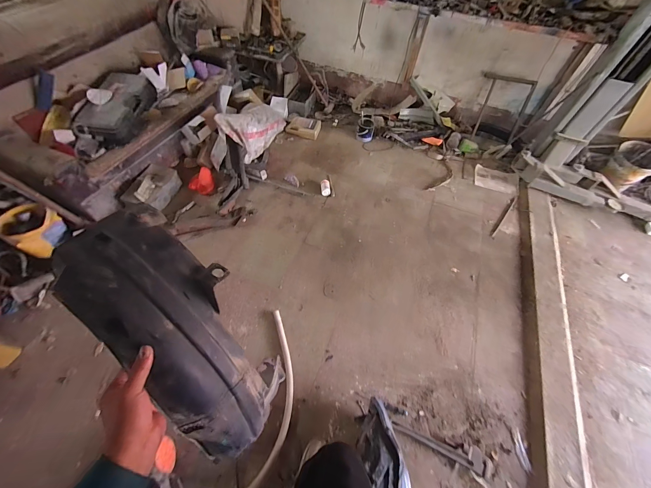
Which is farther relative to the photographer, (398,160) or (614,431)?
(398,160)

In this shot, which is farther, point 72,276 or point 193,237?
point 193,237

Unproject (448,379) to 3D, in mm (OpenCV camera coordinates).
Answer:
(657, 725, 1476)

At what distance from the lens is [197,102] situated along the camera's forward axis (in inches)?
89.54

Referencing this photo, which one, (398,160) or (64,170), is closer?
(64,170)

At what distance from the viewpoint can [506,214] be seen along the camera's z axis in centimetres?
216.6

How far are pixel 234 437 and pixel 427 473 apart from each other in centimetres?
112.4

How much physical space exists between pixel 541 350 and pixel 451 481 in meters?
0.868

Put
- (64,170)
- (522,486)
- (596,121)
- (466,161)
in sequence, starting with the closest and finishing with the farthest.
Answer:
(522,486) < (64,170) < (596,121) < (466,161)

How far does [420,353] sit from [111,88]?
262.9 centimetres

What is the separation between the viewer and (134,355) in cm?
43.5

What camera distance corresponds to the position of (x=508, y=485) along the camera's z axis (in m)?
1.248

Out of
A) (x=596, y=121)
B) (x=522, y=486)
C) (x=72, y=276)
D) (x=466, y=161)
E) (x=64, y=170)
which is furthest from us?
(x=466, y=161)

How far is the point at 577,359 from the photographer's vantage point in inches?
62.13

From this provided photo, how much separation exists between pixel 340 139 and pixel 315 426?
2.253 meters

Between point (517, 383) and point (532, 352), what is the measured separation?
0.716 ft

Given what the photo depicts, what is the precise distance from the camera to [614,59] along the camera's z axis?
1749 mm

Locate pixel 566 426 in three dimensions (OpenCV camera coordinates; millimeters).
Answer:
(1188, 899, 1359)

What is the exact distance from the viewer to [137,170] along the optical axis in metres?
1.975

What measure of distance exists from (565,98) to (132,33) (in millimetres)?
3289

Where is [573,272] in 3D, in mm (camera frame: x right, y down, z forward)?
(1793, 206, 1995)

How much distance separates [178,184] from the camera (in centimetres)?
206.4

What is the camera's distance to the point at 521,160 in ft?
7.627
